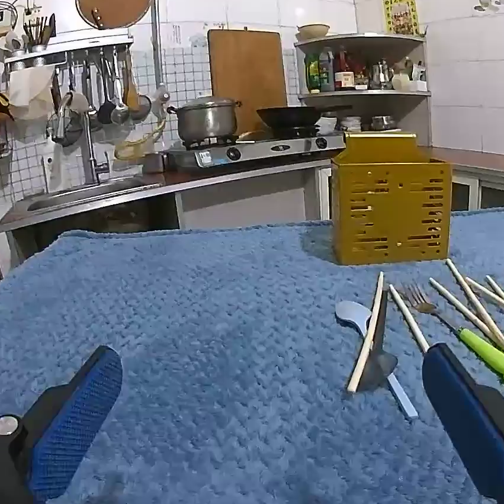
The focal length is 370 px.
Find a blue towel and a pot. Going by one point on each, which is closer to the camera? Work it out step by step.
Blue towel: pixel (241, 499), depth ~ 16.9 cm
Pot: pixel (205, 116), depth ~ 135.3 cm
Depths: 16.9 < 135.3
Closer: blue towel
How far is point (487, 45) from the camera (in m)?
1.41
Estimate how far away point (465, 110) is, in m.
1.66
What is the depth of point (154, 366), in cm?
28.9
